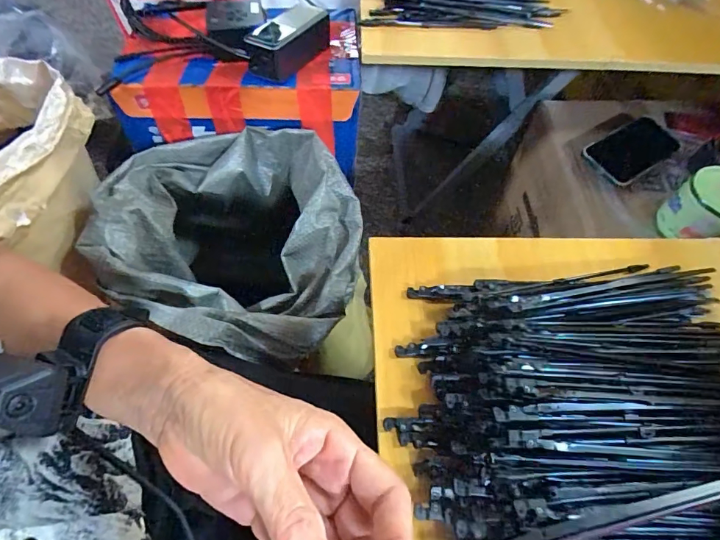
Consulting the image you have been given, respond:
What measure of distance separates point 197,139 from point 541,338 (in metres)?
0.505

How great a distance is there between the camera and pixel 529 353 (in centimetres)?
27.5

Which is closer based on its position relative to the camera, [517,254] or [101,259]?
[517,254]

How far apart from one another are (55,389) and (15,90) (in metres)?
0.391

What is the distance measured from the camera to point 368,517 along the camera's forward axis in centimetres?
20.1

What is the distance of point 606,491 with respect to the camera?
0.783 ft

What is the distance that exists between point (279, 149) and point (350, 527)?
1.645ft

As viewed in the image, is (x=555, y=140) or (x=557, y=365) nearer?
(x=557, y=365)

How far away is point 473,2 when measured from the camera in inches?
21.73

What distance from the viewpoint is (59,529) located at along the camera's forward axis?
0.242 meters

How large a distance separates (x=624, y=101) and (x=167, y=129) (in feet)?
2.351

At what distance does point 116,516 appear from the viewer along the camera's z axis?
273 millimetres

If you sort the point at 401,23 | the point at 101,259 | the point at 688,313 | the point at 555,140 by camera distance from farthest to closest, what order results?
the point at 555,140 → the point at 401,23 → the point at 101,259 → the point at 688,313

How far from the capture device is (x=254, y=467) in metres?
0.181

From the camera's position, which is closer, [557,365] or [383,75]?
[557,365]

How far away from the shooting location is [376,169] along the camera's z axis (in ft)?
3.709

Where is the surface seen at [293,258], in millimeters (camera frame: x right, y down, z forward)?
(-78, -14, 503)

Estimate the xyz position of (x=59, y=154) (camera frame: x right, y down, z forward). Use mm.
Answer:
(-306, -118, 429)

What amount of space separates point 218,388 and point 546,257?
286 millimetres

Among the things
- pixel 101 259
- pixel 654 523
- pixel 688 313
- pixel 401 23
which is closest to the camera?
pixel 654 523

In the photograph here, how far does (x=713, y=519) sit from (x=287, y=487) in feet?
0.770

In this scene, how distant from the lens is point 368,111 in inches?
47.93

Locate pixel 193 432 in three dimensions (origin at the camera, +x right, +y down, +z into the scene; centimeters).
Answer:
(-7.8, 7.6, 20.1)
